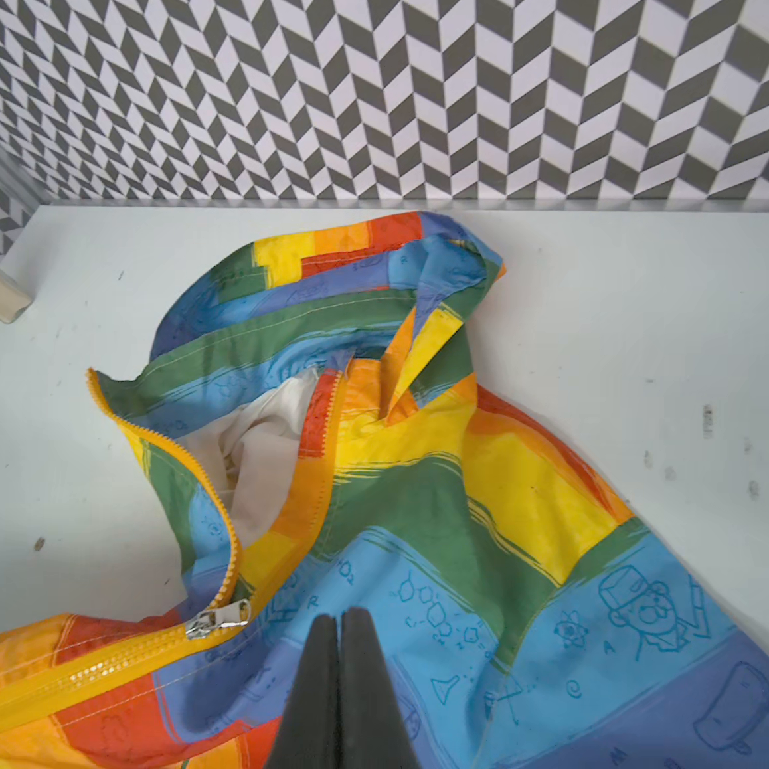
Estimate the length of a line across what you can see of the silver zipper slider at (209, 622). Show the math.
True size ≈ 3.1 cm
Edges: (186, 629), (251, 610)
Size in pixels = √((251 − 186)² + (629 − 610)²) = 68 px
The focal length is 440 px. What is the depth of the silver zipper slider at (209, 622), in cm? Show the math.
Depth = focal length × true size / size in pixels = 440 × 3.1 / 68 = 20.1 cm
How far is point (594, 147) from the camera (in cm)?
35.6
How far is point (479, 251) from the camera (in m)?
0.33
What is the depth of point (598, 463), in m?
0.29
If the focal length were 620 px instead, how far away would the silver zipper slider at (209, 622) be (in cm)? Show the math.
Depth = focal length × true size / size in pixels = 620 × 3.1 / 68 = 28.3 cm
